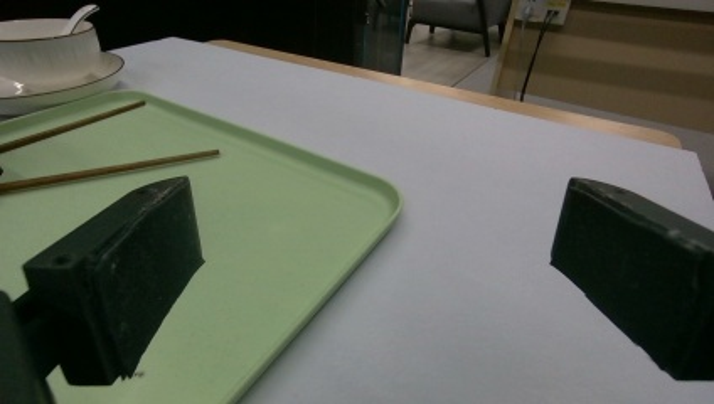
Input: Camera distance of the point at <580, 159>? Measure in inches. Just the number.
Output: 13.6
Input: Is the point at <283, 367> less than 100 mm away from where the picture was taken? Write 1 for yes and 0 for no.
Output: 0
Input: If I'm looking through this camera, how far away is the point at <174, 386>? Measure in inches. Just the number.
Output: 6.5
